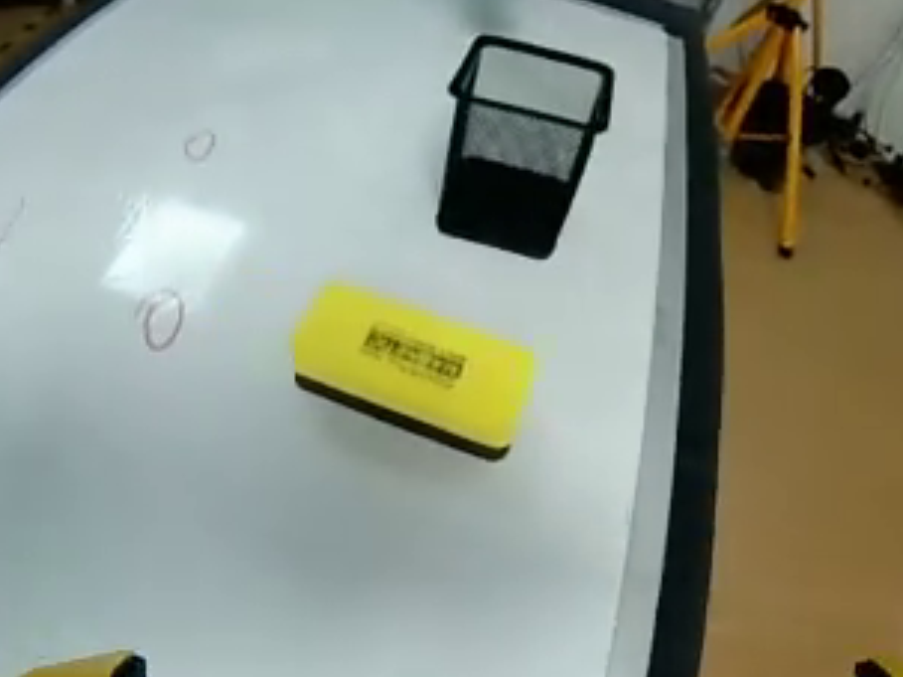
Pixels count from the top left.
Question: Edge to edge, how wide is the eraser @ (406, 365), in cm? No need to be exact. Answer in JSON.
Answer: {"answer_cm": 5}

